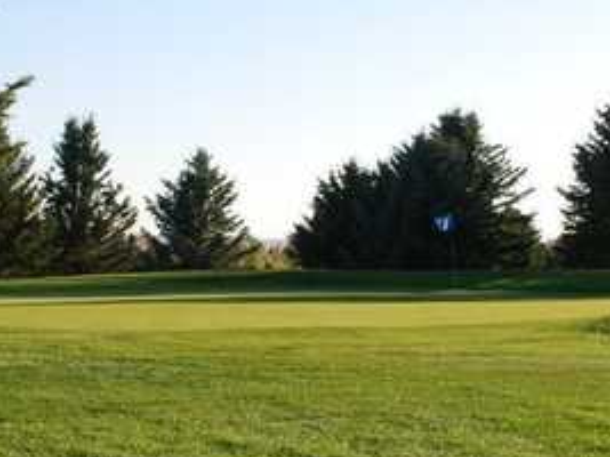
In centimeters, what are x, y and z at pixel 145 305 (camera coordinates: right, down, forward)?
(-355, 169, 2884)

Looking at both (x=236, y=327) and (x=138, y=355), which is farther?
(x=236, y=327)

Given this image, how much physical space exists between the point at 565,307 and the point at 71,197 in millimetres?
49806

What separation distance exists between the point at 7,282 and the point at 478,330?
83.2 ft

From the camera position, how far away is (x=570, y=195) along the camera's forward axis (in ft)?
208

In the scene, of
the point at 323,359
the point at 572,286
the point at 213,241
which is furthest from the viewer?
the point at 213,241

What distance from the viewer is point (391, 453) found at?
31.9ft

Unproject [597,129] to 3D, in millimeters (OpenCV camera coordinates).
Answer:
(14124, -4800, 61907)

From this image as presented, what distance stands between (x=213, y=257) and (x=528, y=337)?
190ft

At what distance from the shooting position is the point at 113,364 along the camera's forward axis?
1508 cm

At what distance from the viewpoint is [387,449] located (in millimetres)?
9914

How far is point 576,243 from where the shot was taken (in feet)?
207

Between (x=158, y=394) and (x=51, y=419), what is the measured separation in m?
1.67

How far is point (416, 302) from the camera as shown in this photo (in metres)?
32.1

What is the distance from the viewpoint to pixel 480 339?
65.0 ft

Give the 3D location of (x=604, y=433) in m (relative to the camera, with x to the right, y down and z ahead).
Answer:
(2.41, 1.64, 10.48)

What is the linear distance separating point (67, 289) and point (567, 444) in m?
31.7

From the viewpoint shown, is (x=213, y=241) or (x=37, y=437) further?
(x=213, y=241)

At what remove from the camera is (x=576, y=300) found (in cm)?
3388

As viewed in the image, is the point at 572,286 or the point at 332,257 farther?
the point at 332,257

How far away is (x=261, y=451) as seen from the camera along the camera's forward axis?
386 inches

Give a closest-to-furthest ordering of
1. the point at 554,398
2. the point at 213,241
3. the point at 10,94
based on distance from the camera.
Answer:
the point at 10,94 < the point at 554,398 < the point at 213,241

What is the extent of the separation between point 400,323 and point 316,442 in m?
13.5
